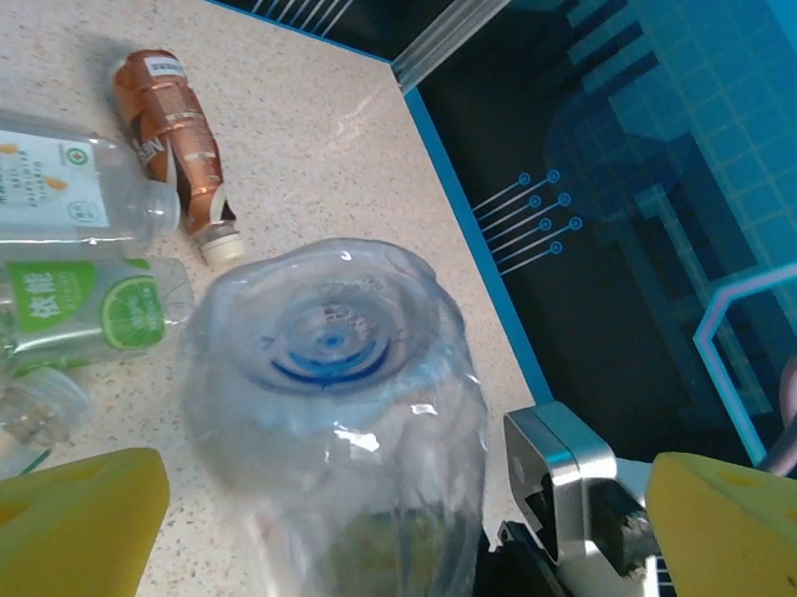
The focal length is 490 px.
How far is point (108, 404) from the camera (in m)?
0.31
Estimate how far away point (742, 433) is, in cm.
57.0
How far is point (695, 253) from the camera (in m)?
0.58
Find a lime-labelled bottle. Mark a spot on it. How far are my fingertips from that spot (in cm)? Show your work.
Where the fingertips would meet: at (405, 475), depth ≈ 9.3 cm
Lime-labelled bottle: at (70, 314), depth ≈ 26.0 cm
Ahead = object depth - fingertip depth = 26.0 - 9.3 = 16.7 cm
Right of the fingertips ≈ -17.9 cm
Down from the fingertips ≈ -2.5 cm
Distance = √(ahead² + right² + down²) = √(16.7² + (-17.9)² + (-2.5)²) = 24.6 cm
